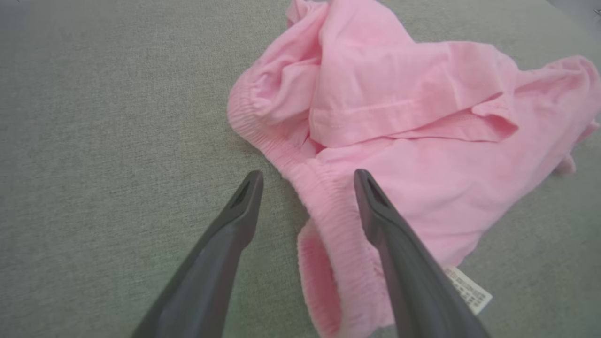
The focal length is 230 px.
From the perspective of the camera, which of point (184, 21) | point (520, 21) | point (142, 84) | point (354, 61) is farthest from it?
point (520, 21)

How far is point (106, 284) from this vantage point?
114 mm

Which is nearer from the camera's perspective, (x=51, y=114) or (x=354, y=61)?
(x=354, y=61)

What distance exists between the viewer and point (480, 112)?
5.70 inches

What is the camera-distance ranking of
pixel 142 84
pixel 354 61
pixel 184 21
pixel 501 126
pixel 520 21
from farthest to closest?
pixel 520 21 → pixel 184 21 → pixel 142 84 → pixel 501 126 → pixel 354 61

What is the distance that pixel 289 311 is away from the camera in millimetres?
121

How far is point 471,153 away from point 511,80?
0.238 feet

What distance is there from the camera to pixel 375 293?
0.100 metres

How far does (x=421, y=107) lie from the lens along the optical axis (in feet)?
0.448

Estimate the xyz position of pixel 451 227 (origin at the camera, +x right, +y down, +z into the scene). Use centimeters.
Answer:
(8.1, 3.7, 11.9)

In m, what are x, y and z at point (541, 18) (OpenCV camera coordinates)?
(0.364, -0.212, 0.319)

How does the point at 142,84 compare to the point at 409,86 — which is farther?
the point at 142,84

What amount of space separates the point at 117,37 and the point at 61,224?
163 millimetres

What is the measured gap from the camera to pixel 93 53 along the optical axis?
0.181m

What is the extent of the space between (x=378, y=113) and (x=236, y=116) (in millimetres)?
79

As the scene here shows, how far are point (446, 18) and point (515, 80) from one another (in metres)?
0.153

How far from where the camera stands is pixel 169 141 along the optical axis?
0.150 m

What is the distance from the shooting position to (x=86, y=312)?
10.7cm

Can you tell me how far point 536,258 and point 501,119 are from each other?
0.101 meters

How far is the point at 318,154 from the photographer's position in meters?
0.122

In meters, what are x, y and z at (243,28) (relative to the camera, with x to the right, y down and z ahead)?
(-0.053, -0.124, 0.214)

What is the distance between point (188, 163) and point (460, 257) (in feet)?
0.569

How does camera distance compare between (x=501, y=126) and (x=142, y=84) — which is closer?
(x=501, y=126)
